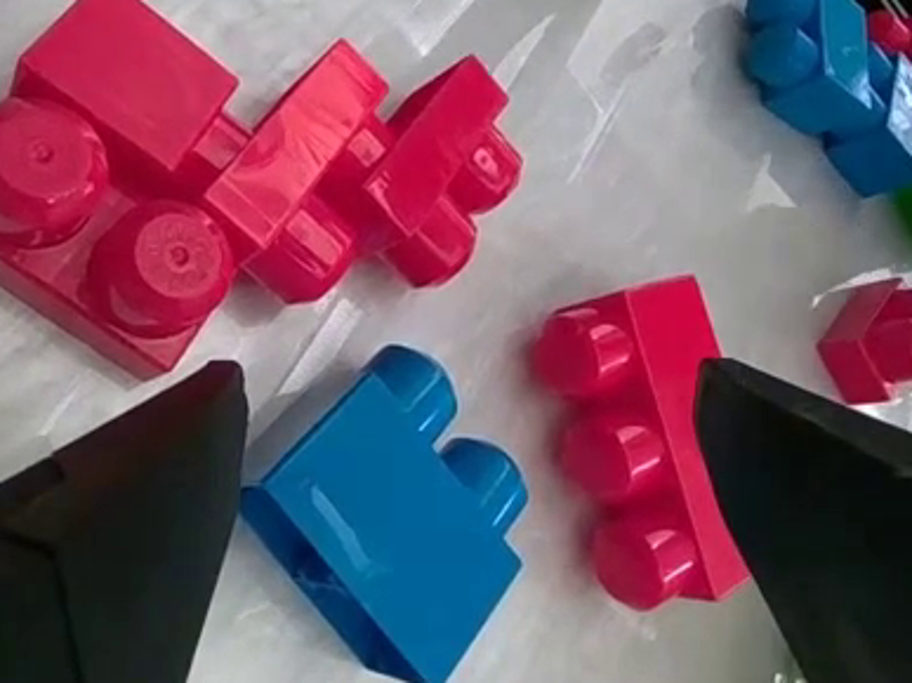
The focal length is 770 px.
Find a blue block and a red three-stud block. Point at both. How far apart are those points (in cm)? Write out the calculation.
Blue block: pixel (392, 505), depth ~ 17.4 cm
Red three-stud block: pixel (653, 448), depth ~ 22.8 cm
Gap across the image ~ 7.8 cm
Depth gap = 22.8 - 17.4 = 5.4 cm
Total distance = sqrt(gap across the image**2 + depth gap**2) = sqrt(7.8**2 + 5.4**2) = 9.5 cm
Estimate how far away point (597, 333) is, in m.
0.232
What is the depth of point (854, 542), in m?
0.075
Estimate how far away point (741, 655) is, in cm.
26.6
